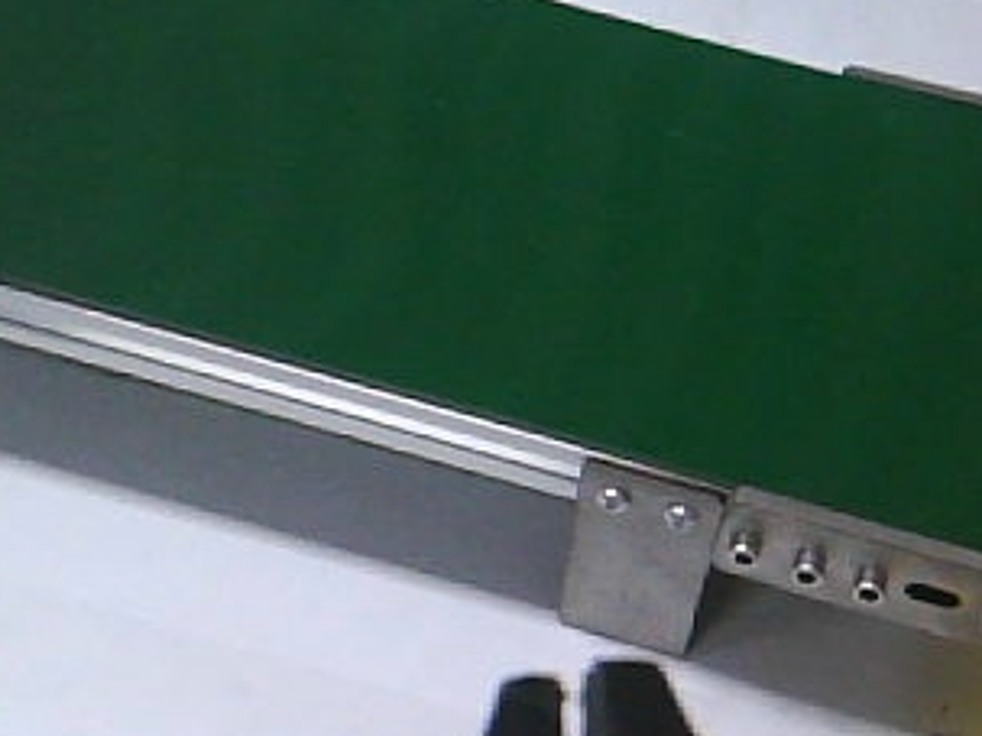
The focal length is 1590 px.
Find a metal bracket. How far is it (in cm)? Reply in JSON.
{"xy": [640, 523], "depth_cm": 36.3}
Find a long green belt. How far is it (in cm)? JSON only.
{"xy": [549, 248], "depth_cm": 39.2}
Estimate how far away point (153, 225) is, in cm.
38.6
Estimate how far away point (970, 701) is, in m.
0.400
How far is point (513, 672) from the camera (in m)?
0.396
